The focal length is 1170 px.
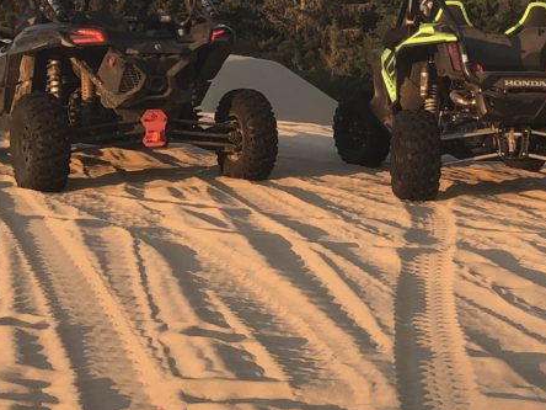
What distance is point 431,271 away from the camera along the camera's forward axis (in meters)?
6.48

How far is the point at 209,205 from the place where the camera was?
343 inches

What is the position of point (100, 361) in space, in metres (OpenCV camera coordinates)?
(-0.66, 0.62, 4.89)

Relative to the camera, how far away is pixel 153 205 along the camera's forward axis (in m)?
8.70

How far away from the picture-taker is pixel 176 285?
6.20m

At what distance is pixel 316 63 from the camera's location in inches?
2200

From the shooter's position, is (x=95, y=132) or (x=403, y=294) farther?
(x=95, y=132)

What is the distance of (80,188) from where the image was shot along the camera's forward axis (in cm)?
947

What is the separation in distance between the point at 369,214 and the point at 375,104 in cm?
236

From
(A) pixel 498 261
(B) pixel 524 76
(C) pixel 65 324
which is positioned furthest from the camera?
(B) pixel 524 76

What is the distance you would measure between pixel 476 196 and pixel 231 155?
2068mm

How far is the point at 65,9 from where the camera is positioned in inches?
385

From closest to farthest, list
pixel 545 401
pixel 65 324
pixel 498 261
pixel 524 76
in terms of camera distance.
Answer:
pixel 545 401 < pixel 65 324 < pixel 498 261 < pixel 524 76

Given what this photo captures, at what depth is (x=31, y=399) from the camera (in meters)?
4.44

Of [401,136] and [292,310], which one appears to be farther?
[401,136]

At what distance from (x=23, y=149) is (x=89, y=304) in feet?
11.7

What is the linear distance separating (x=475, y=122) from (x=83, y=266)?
376 centimetres

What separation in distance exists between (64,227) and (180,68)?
2132mm

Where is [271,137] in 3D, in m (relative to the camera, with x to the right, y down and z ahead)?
(0.00, -0.55, 9.68)

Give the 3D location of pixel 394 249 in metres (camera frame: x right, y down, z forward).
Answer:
(0.73, 0.27, 7.12)

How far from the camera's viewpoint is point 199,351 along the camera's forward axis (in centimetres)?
498

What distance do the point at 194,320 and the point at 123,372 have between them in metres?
0.79

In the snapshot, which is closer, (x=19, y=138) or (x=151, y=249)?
(x=151, y=249)
